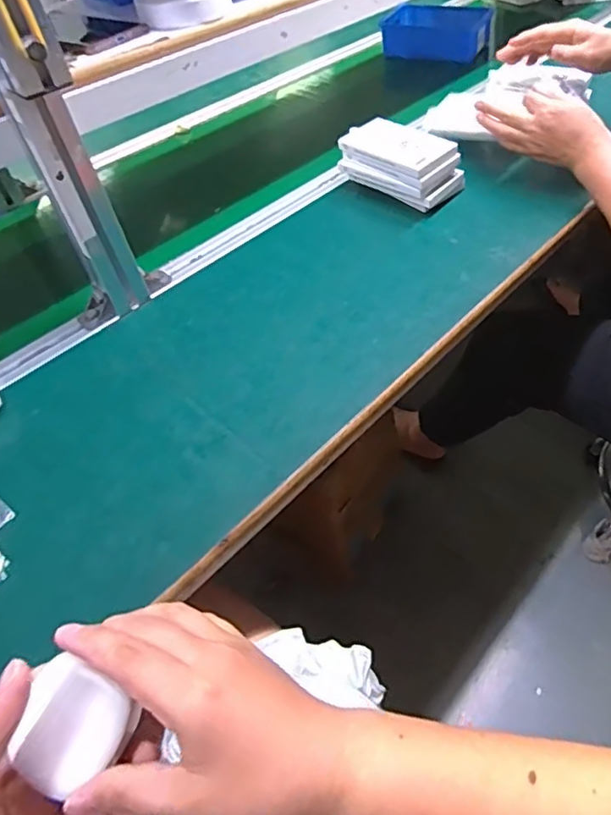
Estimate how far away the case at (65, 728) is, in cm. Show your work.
Opposite edges: (104, 676), (32, 787)
True size ≈ 6.6 cm
Size in the image = √((104 - 32)² + (787 - 676)²) = 132 px
Focal length ≈ 580 px
Distance = focal length · true size / size in the image = 580 · 6.6 / 132 = 29.0 cm
